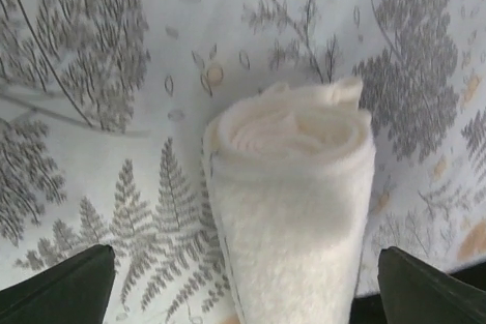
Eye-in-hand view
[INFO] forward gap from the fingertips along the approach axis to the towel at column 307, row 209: 18 millimeters.
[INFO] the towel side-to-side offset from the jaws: 22 millimeters to the right.
